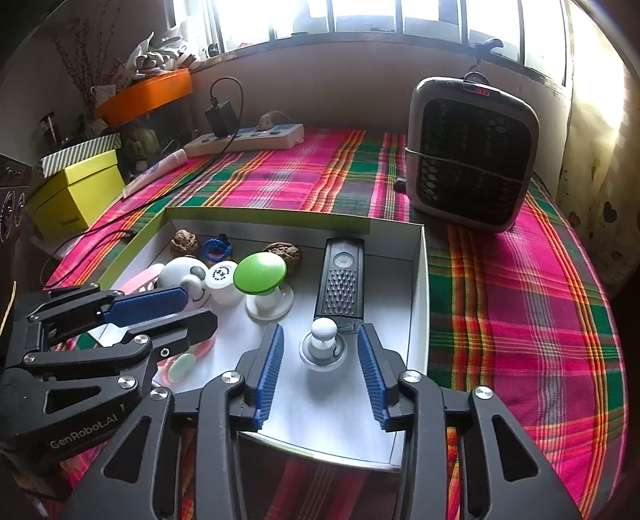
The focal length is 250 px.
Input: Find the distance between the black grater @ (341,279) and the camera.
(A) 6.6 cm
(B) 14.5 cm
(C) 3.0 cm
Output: B
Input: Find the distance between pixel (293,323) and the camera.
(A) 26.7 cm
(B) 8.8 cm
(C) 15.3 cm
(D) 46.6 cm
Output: C
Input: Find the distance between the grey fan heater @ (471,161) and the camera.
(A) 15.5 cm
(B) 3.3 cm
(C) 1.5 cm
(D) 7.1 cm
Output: A
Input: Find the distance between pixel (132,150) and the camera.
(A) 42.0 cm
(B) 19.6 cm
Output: A
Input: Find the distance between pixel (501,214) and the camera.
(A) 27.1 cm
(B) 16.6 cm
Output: B
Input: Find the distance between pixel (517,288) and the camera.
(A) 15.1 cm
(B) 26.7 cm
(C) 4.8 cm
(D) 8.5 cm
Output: A
